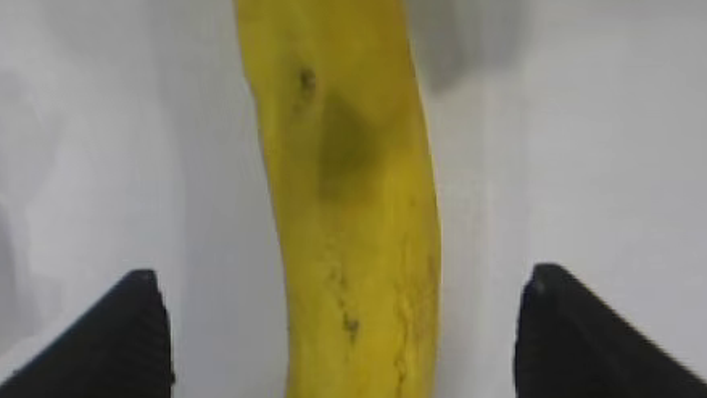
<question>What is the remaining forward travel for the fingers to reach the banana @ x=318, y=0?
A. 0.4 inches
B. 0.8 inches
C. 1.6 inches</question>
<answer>C</answer>
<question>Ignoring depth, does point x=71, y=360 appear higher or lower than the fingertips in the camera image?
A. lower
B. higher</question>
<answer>A</answer>
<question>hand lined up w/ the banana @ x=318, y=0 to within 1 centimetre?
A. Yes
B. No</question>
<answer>B</answer>
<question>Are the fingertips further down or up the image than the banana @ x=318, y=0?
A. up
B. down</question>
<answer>B</answer>
